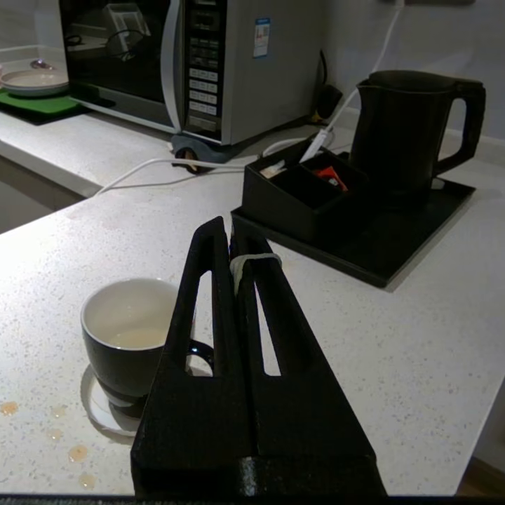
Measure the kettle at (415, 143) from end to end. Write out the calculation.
Actual size ≈ 19.3 cm
Edges: (408, 205), (424, 72)
Size in pixels = √((424 - 408)² + (205 - 72)²) = 134 px
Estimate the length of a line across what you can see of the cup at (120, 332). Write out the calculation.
Actual size ≈ 9.8 cm
Edges: (104, 391), (136, 278)
Size in pixels = √((136 - 104)² + (391 - 278)²) = 117 px
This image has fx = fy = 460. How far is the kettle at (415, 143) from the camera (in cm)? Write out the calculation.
Distance from the camera = focal length × actual size / size in pixels = 460 × 19.3 / 134 = 66.3 cm
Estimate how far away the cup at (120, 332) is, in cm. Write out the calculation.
Distance from the camera = focal length × actual size / size in pixels = 460 × 9.8 / 117 = 38.5 cm
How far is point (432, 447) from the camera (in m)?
0.374
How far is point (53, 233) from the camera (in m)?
0.647
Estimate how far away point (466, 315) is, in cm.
50.8
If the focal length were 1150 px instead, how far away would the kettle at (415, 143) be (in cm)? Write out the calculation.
Distance from the camera = focal length × actual size / size in pixels = 1150 × 19.3 / 134 = 165.6 cm
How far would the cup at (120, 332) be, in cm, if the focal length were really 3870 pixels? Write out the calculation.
Distance from the camera = focal length × actual size / size in pixels = 3870 × 9.8 / 117 = 324.2 cm
